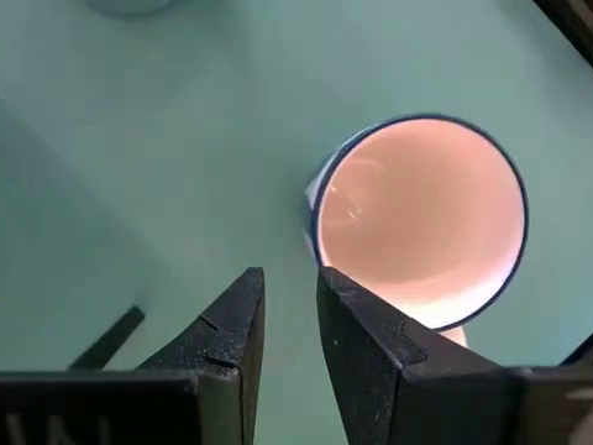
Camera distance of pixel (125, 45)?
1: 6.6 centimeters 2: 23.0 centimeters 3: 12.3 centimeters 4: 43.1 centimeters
2
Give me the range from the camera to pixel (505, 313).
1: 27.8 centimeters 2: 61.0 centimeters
1
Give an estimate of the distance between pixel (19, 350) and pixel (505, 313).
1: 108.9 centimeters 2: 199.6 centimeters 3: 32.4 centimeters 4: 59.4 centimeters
3
